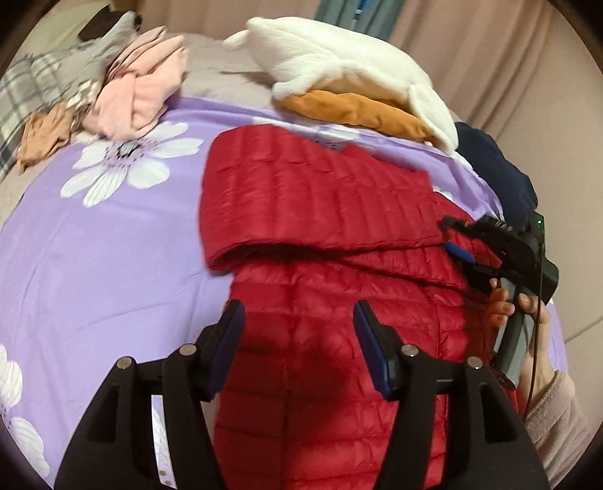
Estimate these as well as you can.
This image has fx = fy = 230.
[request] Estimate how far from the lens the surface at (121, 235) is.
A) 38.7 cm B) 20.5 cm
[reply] B)
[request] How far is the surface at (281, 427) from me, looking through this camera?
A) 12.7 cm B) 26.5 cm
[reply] A)
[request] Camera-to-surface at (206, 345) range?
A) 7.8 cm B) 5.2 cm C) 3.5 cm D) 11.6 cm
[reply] A)
